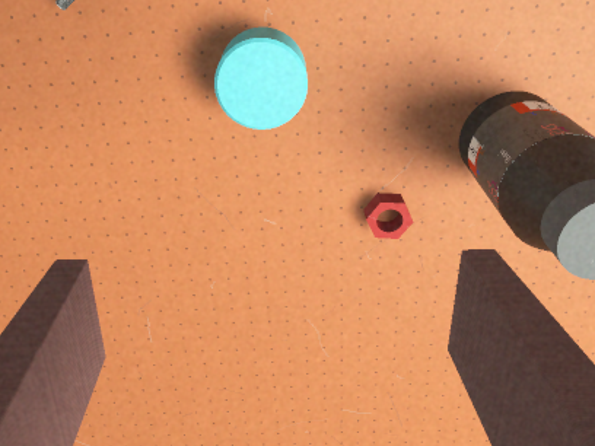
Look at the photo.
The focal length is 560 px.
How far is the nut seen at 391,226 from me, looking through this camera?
27.5 cm.
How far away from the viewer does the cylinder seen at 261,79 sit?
21.9 cm.
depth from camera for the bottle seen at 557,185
19.0 cm.
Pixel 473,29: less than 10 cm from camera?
No.
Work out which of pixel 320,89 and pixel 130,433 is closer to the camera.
Pixel 320,89.
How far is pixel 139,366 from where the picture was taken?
32.5 cm.
